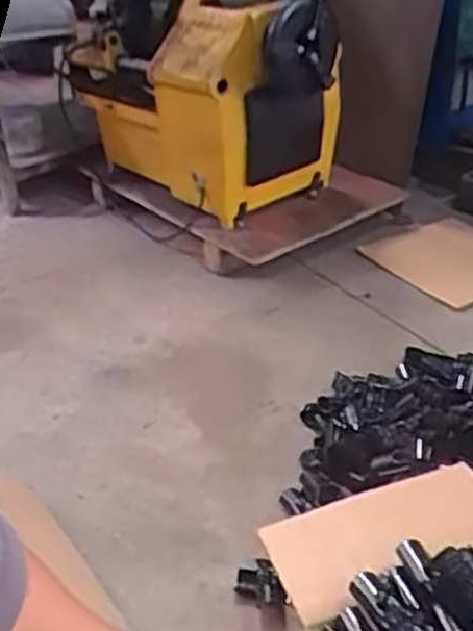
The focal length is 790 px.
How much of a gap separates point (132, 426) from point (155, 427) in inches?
1.52

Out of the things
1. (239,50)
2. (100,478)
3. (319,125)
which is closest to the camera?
(100,478)

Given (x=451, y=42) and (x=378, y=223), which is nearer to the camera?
(x=378, y=223)

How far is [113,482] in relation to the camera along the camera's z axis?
1102mm

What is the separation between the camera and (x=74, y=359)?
1.33 meters

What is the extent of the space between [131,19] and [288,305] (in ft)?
2.19

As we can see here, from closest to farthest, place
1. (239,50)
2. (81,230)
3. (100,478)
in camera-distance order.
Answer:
1. (100,478)
2. (239,50)
3. (81,230)

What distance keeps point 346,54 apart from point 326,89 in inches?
6.06

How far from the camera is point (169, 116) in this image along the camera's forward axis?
1.51 metres

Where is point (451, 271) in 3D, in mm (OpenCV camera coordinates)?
(401, -82, 1474)

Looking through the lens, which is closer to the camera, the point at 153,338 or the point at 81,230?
the point at 153,338

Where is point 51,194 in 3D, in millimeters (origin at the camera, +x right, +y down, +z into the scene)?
(-437, -285, 1897)

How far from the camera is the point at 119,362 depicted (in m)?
1.34

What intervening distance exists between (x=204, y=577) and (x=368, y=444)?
28.9 centimetres

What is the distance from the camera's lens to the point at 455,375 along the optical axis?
1.15 m

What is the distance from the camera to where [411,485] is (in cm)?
88.1

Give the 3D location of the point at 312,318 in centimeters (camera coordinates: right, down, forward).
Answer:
(13.5, 0.5, 141.0)

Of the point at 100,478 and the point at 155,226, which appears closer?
the point at 100,478

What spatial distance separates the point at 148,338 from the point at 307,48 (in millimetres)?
585

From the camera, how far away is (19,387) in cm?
130.8

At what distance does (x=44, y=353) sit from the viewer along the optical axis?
1377 millimetres

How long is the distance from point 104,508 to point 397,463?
1.299 ft

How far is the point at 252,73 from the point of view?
141.8 centimetres
